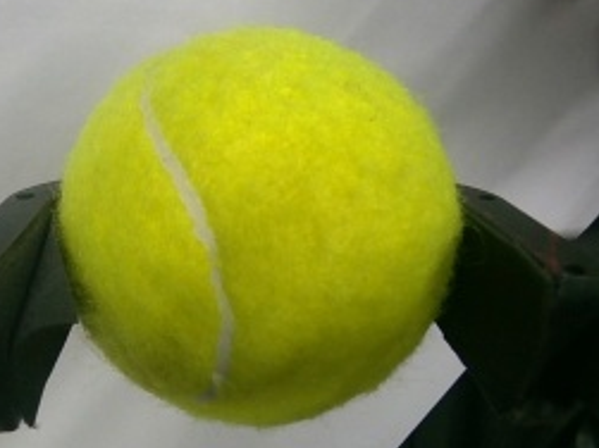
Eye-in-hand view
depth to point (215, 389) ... 0.074 m.
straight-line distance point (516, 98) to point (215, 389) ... 0.175 m.
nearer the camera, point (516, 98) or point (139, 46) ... Point (139, 46).
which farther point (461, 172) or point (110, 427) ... Point (461, 172).
